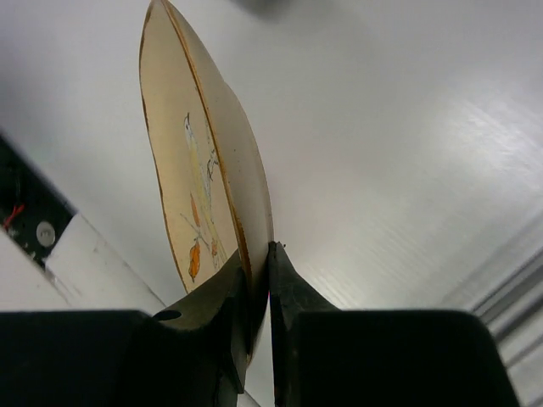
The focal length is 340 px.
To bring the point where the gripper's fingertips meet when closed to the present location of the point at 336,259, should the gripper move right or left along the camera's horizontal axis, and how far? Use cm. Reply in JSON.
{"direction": "right", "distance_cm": 5.9}

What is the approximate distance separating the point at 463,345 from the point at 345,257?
258 millimetres

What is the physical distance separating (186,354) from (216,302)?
3.7 centimetres

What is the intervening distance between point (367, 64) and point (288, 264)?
216 mm

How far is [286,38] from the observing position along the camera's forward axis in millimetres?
287

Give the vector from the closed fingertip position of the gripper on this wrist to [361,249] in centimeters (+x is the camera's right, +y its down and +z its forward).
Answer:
(7.8, 1.7, 13.0)

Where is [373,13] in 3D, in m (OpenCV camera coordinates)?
(0.080, -0.152, 0.263)

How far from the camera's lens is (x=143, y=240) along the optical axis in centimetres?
35.2

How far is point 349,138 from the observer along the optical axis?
27.6cm

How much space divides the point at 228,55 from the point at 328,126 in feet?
0.379

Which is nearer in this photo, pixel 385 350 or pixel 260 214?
pixel 385 350

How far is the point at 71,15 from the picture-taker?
0.364m

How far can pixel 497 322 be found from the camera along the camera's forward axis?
9.84 inches

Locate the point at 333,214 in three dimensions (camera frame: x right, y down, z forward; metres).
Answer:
(0.051, 0.007, 0.284)

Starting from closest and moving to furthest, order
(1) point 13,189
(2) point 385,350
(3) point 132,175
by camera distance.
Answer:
(2) point 385,350 < (3) point 132,175 < (1) point 13,189

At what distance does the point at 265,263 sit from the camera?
0.121 m

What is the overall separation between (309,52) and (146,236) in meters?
0.240

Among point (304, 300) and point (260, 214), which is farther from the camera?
point (260, 214)

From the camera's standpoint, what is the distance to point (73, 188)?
38.0 cm

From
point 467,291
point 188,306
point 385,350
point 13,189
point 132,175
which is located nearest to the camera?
point 385,350

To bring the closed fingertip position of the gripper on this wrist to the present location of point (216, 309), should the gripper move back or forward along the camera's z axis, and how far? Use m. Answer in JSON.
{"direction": "back", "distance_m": 0.074}

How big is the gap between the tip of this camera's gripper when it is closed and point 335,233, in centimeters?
14.8

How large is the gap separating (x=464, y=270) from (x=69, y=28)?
45.8cm

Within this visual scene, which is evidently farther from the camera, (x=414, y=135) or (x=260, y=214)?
(x=414, y=135)

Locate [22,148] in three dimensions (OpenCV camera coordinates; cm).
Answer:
(-30.6, -7.0, 40.4)

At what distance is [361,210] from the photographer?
277mm

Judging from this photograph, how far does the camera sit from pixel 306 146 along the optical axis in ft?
0.945
